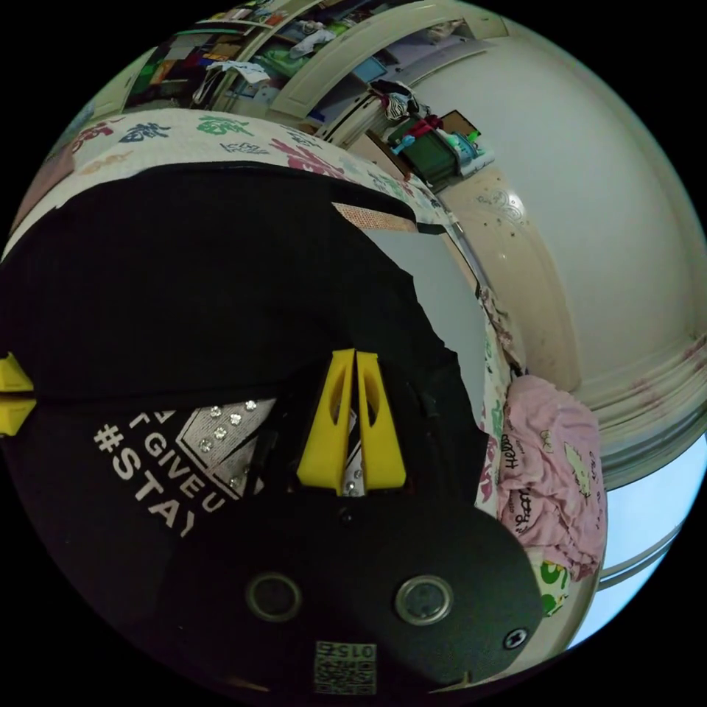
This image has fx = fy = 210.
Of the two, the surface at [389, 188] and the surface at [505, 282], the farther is the surface at [505, 282].
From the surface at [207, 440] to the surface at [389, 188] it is 102.4 centimetres.
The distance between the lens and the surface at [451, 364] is 41.9 centimetres.
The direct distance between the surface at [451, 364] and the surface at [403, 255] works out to 28.2 centimetres.
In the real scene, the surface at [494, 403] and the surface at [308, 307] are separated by 81.9 centimetres, point to point.
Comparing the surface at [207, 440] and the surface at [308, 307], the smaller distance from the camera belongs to the surface at [207, 440].
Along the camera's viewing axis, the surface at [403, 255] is 46.4 centimetres out.
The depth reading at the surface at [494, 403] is 70.9 centimetres.
